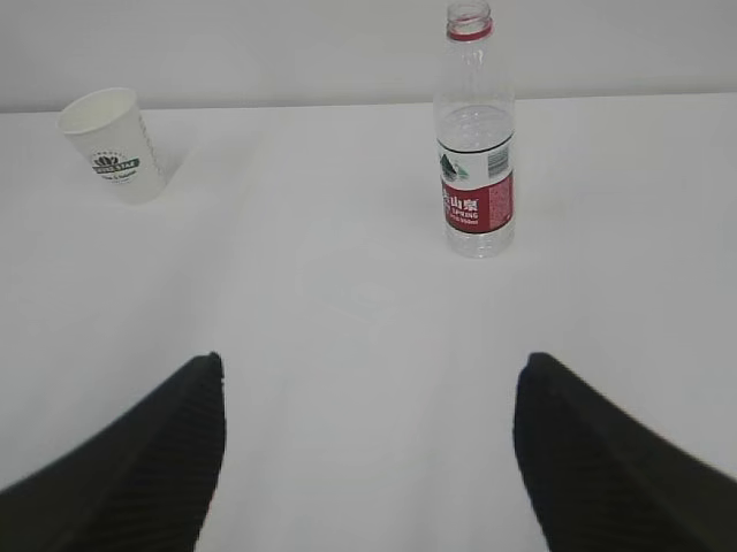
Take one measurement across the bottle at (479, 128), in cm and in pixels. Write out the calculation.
True span ≈ 5.9 cm
Endpoints: (435, 129), (513, 128)
Span in pixels = √((513 − 435)² + (129 − 128)²) = 78 px
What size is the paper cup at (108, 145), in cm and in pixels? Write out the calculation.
True span ≈ 12.5 cm
Endpoints: (91, 93), (128, 202)
Span in pixels = √((128 − 91)² + (202 − 93)²) = 115 px
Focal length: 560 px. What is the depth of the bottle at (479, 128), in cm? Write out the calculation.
Distance from the camera = focal length × true span ÷ span in pixels = 560 × 5.9 ÷ 78 = 42.4 cm
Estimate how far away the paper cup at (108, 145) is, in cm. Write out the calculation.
Distance from the camera = focal length × true span ÷ span in pixels = 560 × 12.5 ÷ 115 = 60.9 cm
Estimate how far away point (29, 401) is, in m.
0.49
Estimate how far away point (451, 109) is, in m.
0.42
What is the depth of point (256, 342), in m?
0.49
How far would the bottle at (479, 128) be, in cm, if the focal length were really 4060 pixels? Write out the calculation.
Distance from the camera = focal length × true span ÷ span in pixels = 4060 × 5.9 ÷ 78 = 307.1 cm
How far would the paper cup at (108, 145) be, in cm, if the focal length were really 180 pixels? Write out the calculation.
Distance from the camera = focal length × true span ÷ span in pixels = 180 × 12.5 ÷ 115 = 19.6 cm
